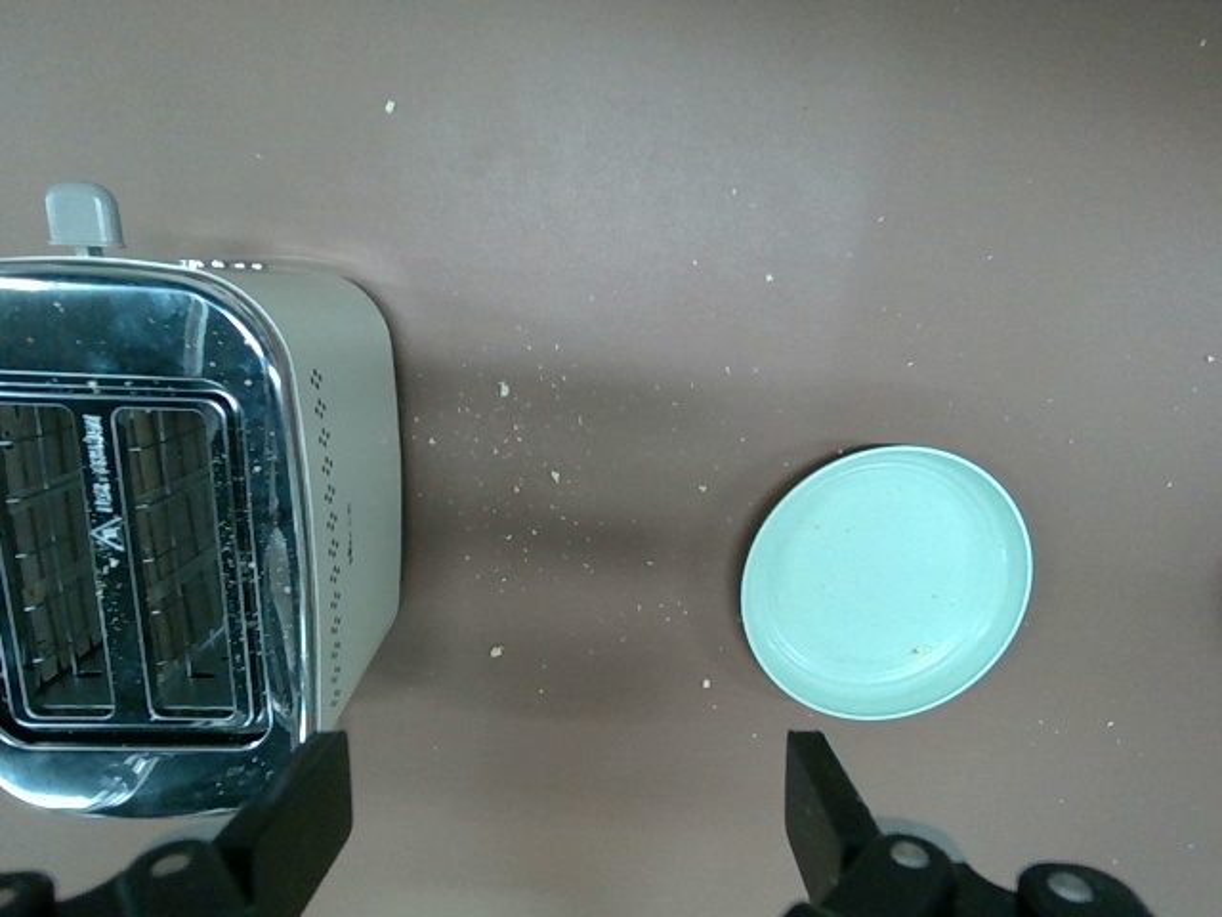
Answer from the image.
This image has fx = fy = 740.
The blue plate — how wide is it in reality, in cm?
20.1 centimetres
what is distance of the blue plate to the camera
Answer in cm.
51.1 centimetres
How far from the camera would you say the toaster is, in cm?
31.3 centimetres
